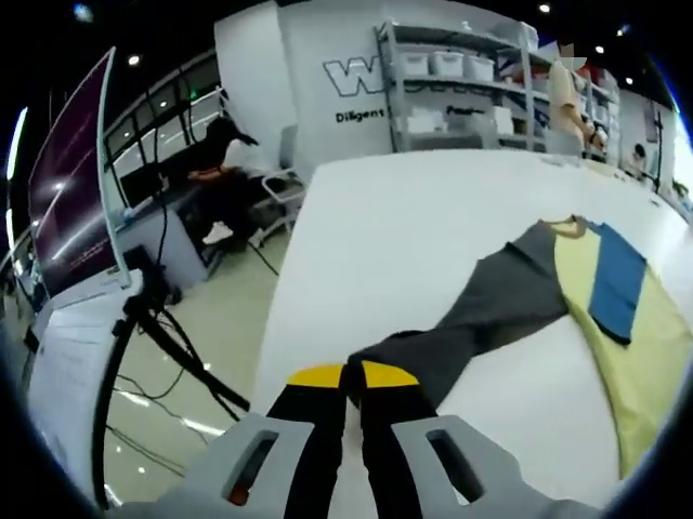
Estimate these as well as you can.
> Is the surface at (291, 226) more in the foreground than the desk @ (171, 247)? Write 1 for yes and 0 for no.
0
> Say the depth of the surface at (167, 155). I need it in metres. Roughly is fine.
2.3 metres
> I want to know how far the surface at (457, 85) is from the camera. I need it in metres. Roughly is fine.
1.9 metres
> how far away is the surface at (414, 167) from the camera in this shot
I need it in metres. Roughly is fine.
0.7 metres
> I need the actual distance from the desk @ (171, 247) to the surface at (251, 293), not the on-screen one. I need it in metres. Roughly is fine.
0.8 metres
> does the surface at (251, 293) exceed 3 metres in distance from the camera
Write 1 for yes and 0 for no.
0
